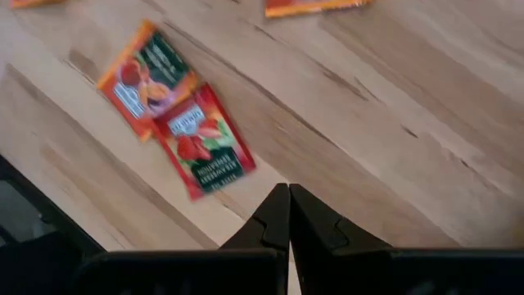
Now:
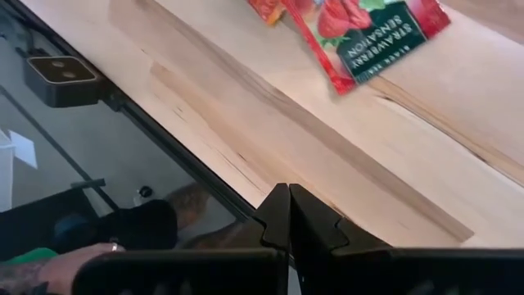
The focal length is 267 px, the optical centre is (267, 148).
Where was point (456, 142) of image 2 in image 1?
hidden
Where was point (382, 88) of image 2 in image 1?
[222, 198]
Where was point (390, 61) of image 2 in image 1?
[225, 183]
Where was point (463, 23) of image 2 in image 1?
[265, 167]
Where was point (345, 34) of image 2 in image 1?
[195, 160]
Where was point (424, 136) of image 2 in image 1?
hidden
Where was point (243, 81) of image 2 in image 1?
[124, 177]
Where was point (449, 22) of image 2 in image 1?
[256, 166]
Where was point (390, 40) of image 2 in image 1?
[223, 170]
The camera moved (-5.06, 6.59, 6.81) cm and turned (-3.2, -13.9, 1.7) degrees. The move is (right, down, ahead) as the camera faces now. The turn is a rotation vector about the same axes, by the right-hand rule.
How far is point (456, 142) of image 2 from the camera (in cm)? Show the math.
Same point in image 1: hidden, so can't triangulate
Depth by eye ≈ 14.9 cm
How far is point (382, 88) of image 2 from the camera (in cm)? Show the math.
Same point in image 1: (222, 198)
Lens distortion: small
Without the rotation = (222, 198) rotated by (3.2, 13.9, -1.7) degrees = (289, 183)
Parallax in y = 183 − 88 = 95 px
Pixels from centre = 183 − 148 = 35 px
Depth = (focal length × move down − pixels from centre × move ahead) ÷ parallax = (267 × 6.59 − 35 × 6.81) ÷ 95 = (1759.53 − 238.35) ÷ 95 = 1521.18 ÷ 95 = 16.0 cm
